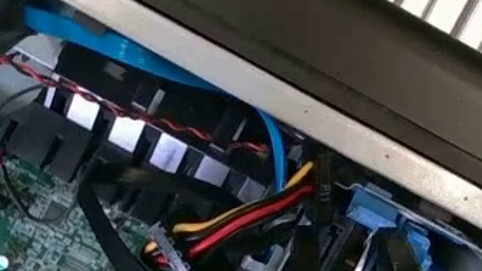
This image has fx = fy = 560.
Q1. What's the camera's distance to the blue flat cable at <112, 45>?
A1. 7.0 inches

